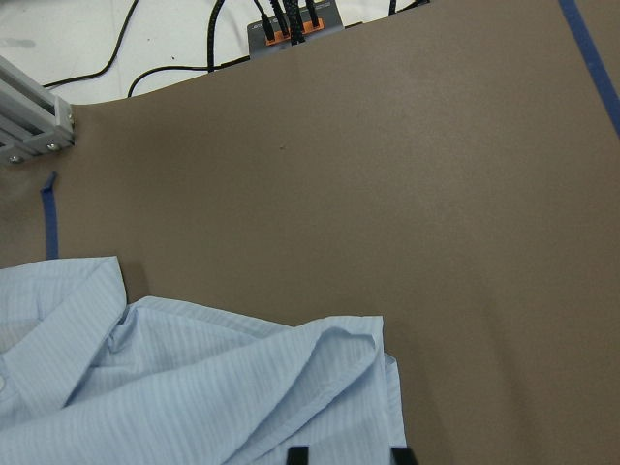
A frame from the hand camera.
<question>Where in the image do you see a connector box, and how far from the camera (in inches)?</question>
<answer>column 329, row 16, 16.6 inches</answer>
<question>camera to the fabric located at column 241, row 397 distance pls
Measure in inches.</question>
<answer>11.0</answer>
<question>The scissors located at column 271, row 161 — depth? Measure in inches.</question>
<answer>not in this picture</answer>
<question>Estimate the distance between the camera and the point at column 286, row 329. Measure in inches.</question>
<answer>11.3</answer>
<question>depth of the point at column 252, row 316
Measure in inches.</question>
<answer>11.6</answer>
